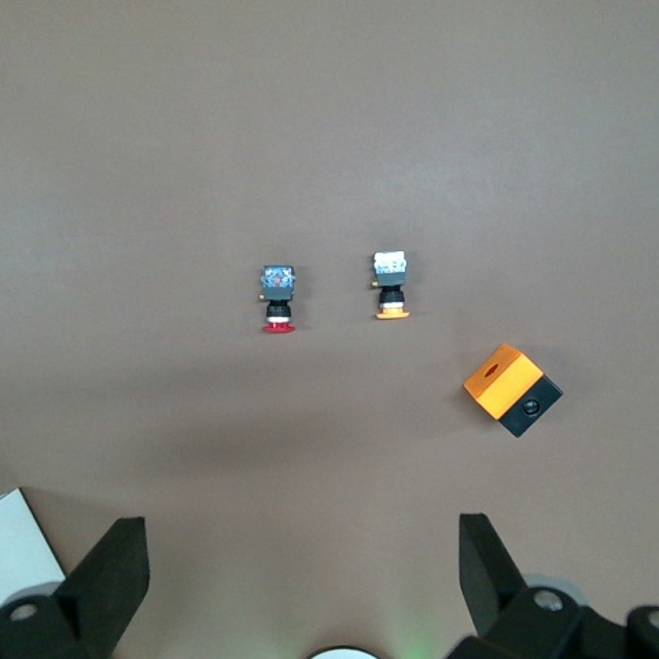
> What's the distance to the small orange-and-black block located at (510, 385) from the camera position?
57.3 centimetres or so.
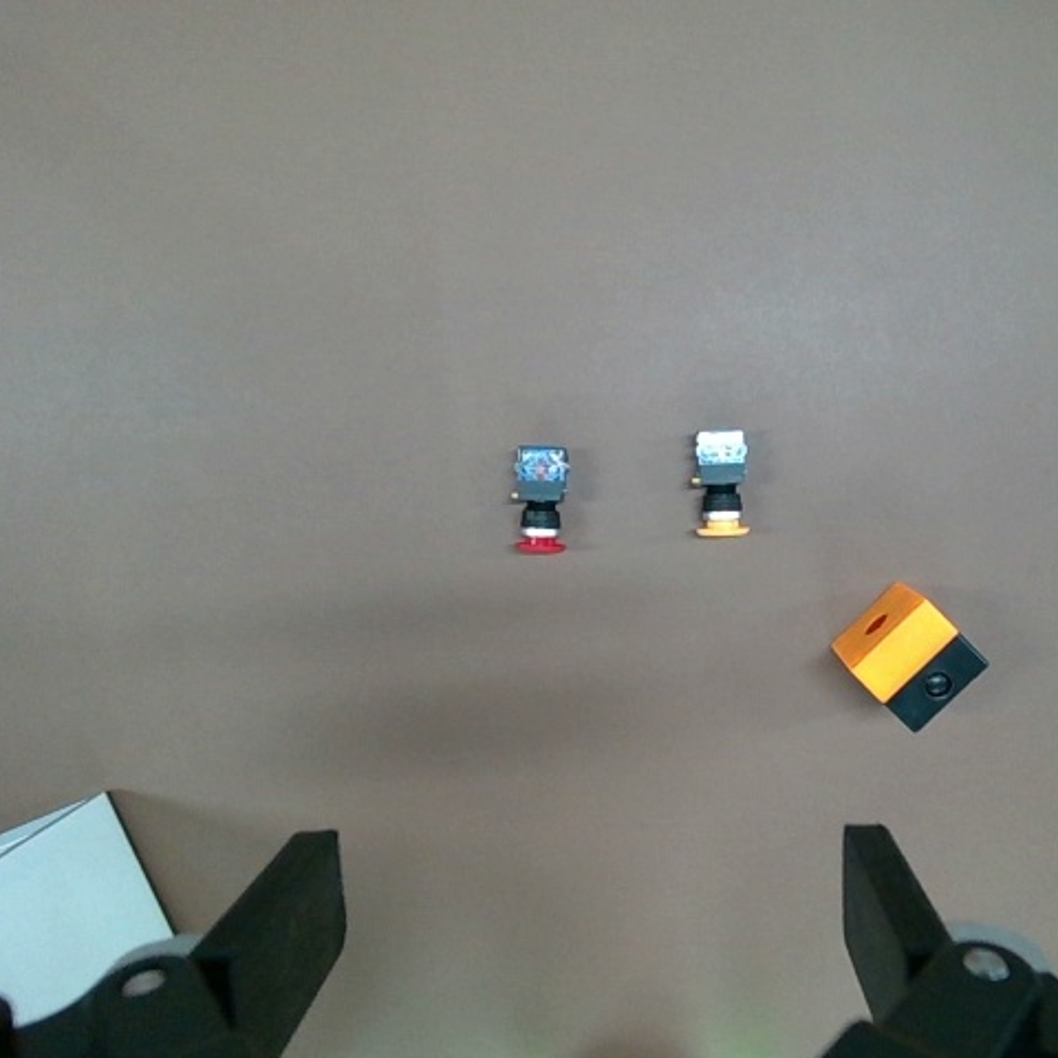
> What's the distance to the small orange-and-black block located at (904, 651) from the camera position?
58.0 centimetres or so.
